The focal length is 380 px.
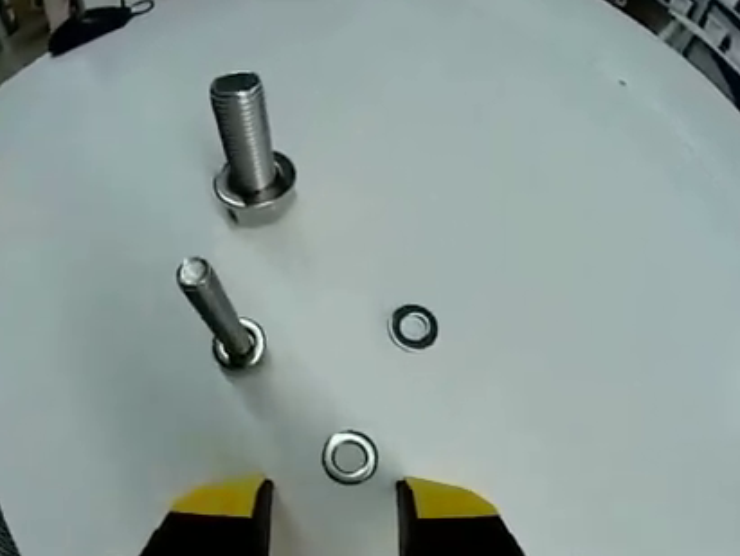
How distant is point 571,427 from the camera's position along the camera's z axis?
0.14 meters

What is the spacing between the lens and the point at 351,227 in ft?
0.56

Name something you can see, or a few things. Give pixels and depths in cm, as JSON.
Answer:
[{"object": "thick stud", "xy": [249, 148], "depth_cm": 13.6}, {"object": "silver washer", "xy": [350, 457], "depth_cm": 12.3}, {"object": "thin threaded stud", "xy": [213, 313], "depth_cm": 10.0}, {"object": "white table", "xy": [566, 155], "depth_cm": 22.2}]

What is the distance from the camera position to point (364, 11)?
30.8cm

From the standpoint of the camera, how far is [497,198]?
19.1cm

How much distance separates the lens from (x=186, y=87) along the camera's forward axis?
22.5 centimetres

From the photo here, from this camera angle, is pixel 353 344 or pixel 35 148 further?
pixel 35 148

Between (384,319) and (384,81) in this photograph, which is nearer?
(384,319)

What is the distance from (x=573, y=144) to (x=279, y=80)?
0.21 m

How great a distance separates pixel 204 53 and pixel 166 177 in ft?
0.50

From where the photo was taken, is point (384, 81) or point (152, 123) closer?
point (152, 123)

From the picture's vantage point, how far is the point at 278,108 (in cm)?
21.3

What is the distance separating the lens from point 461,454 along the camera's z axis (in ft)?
0.42

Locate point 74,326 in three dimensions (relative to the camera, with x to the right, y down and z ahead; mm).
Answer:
(-133, 19, 134)

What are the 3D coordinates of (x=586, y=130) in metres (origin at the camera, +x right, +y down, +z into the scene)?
(0.169, -0.116, 0.244)

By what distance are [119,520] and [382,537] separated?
0.10 m

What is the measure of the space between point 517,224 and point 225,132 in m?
0.14

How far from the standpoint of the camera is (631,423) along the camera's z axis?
0.14 metres
